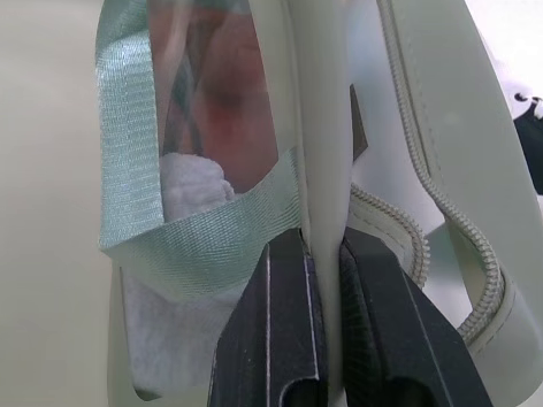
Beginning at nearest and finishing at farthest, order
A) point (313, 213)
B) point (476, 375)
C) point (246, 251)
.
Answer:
point (476, 375), point (313, 213), point (246, 251)

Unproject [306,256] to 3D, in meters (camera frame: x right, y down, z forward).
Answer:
(0.006, 0.009, 0.075)

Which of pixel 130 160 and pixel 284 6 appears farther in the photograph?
pixel 130 160

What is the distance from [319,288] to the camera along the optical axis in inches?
3.08

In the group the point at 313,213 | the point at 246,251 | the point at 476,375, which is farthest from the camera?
the point at 246,251

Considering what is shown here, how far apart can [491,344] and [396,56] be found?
70 mm

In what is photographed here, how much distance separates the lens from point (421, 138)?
10.9 cm

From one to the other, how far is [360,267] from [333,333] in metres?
0.013

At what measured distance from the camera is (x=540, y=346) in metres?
0.093

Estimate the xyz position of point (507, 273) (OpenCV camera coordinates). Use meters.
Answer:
(0.050, 0.015, 0.095)

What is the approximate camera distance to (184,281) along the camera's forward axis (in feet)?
0.417

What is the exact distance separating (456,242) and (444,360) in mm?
49

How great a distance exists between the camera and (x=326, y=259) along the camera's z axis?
0.261ft

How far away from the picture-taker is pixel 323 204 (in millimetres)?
83

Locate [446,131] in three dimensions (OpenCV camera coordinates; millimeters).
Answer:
(42, -17, 110)

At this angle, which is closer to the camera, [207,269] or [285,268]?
[285,268]

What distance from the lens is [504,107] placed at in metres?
0.117

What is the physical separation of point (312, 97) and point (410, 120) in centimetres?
3.5

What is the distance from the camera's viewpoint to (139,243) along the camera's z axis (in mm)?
126

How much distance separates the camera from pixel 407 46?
115 mm

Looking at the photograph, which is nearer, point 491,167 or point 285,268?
point 285,268

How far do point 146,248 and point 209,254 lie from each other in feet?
0.062
